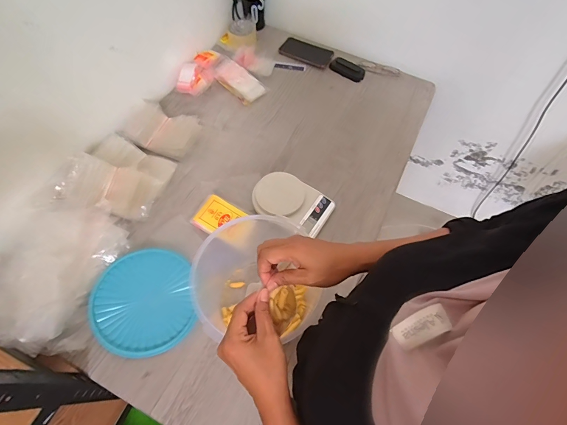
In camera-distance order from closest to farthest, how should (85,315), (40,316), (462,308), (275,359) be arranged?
1. (462,308)
2. (275,359)
3. (40,316)
4. (85,315)

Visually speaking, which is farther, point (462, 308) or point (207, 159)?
point (207, 159)

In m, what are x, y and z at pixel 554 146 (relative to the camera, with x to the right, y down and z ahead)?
(0.872, -0.211, 1.040)

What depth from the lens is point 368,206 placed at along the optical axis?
0.806 meters

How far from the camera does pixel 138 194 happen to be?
0.741 meters

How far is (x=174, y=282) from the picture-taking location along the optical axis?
0.671 meters

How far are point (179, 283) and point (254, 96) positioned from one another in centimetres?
55.3

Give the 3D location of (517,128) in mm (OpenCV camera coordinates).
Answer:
(763, -273, 1053)

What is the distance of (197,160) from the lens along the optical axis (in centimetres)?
80.3

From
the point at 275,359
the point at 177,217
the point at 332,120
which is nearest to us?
the point at 275,359

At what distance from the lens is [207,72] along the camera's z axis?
2.978ft

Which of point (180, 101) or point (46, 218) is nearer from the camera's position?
point (46, 218)

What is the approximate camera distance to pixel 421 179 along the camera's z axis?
4.545 ft

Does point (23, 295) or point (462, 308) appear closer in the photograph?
point (462, 308)

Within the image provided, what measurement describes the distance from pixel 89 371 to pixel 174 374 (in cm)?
16.2

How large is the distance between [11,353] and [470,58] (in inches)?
49.87

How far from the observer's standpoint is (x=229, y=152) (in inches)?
32.32

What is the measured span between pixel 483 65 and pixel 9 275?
1.248m

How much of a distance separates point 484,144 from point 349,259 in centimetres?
100.1

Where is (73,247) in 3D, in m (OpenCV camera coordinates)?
(-0.410, 0.069, 0.630)

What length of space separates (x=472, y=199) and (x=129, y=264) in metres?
1.297

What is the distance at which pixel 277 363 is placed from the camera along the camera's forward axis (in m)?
0.368

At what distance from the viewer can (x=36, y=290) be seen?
1.862 ft
